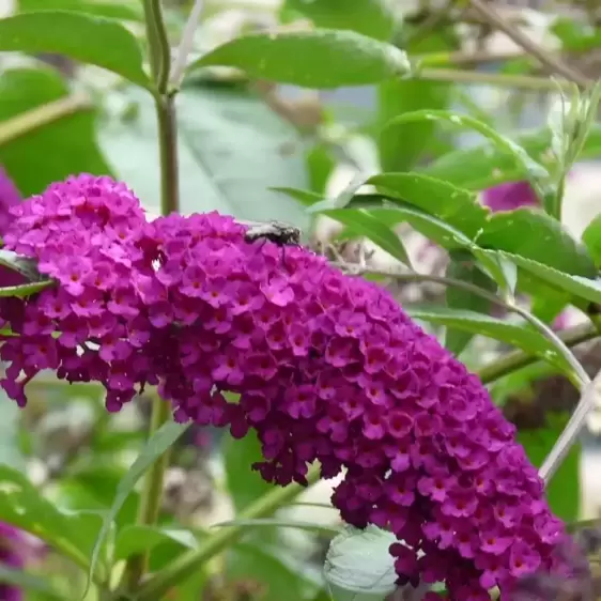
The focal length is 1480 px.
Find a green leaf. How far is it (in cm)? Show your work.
Pixel: (310, 59)
Edges: (193, 63), (409, 63)
Size in the image = 409 - 193 = 216 px
Real size ≈ 4.1 cm
Distance = focal length * real size / size in the image = 1480 * 4.1 / 216 = 28.1 cm
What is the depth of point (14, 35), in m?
0.272
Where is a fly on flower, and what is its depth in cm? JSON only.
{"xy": [273, 234], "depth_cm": 23.2}
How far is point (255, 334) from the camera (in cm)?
22.3
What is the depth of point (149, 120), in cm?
35.8
